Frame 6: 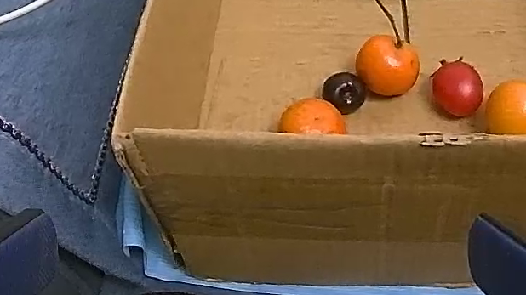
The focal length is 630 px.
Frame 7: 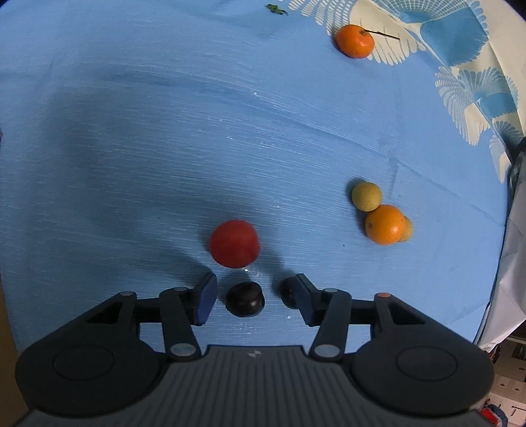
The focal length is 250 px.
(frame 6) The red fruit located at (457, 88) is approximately 3.3 centimetres in width.
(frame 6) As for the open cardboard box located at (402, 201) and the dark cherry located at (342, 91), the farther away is the dark cherry.
